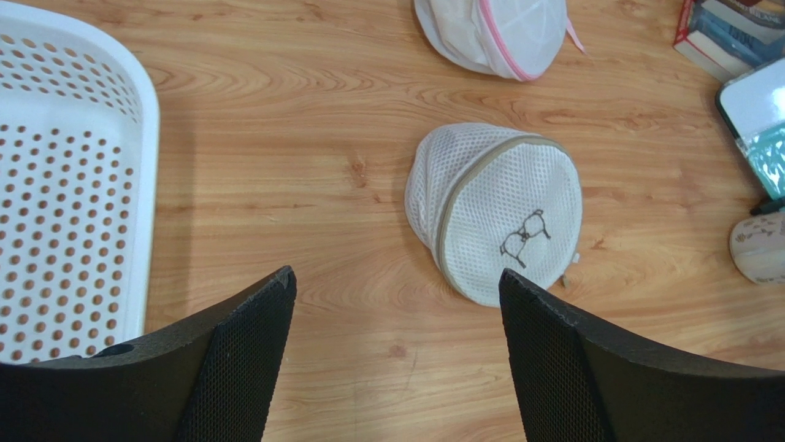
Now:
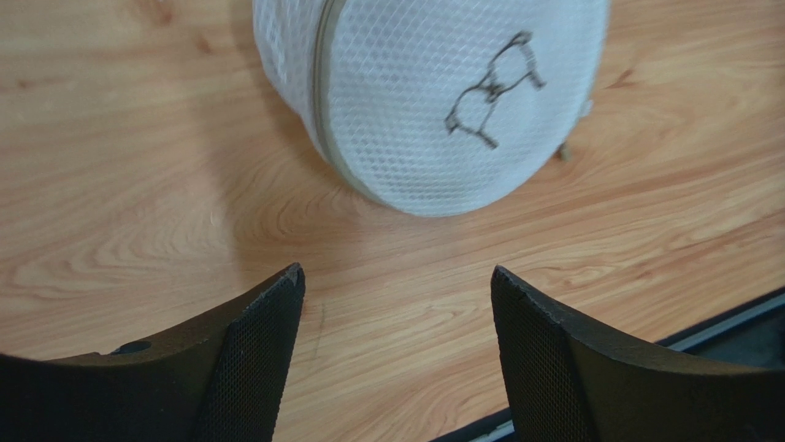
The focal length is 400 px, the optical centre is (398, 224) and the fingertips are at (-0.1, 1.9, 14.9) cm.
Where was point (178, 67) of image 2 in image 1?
[363, 207]
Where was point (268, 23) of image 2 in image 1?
[419, 192]
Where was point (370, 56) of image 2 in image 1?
[469, 210]
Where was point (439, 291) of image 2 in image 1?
[487, 359]
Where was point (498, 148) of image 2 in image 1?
[526, 268]
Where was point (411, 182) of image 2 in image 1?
[478, 279]
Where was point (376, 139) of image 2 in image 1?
[464, 252]
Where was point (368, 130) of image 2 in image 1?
[461, 246]
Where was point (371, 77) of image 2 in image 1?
[467, 220]
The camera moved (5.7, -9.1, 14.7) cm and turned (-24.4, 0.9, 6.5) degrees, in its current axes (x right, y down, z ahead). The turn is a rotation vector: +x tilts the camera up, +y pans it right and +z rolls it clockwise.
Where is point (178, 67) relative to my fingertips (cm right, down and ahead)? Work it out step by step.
In image 1: (363, 207)
Lens distortion: small
Corrected for the turn = (363, 207) rotated by (24.4, -0.9, -6.5) degrees = (340, 27)
Parallax in x = 340 - 178 = 162 px
Pixels from centre = 340 - 398 = -58 px
Depth = (focal length * move right - pixels from centre * move ahead) / parallax = (400 * 5.7 - (-58) * 14.7) / 162 = (2280 - (-852.6)) / 162 = 3132.6 / 162 = 19.3 cm
Right of the camera: about -10.7 cm
Down from the camera: about -7.7 cm
From the fingertips = (right, down, depth) - fingertips = (-10.7, -7.7, 19.3) - (-0.1, 1.9, 14.9) = (-10.6, -9.6, 4.4) cm
Is that point where the fingertips would close? no
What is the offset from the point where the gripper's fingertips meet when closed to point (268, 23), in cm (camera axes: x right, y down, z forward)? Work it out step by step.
In image 1: (419, 192)
Lens distortion: small
Corrected for the turn = (419, 192) rotated by (24.4, -0.9, -6.5) degrees = (400, 1)
Parallax in x = 400 - 268 = 132 px
Pixels from centre = 400 - 398 = 2 px
Depth = (focal length * move right - pixels from centre * move ahead) / parallax = (400 * 5.7 - 2 * 14.7) / 132 = (2280 - 29.4) / 132 = 2250.6 / 132 = 17.1 cm
Right of the camera = (x - centre x) * depth / focal length = (268 - 398) * 17.1 / 400 = -5.6 cm
Down from the camera = (y - centre y) * depth / focal length = (23 - 224) * 17.1 / 400 = -8.6 cm
From the fingertips = (right, down, depth) - fingertips = (-5.6, -8.6, 17.1) - (-0.1, 1.9, 14.9) = (-5.5, -10.5, 2.2) cm
Is that point where the fingertips would close? no
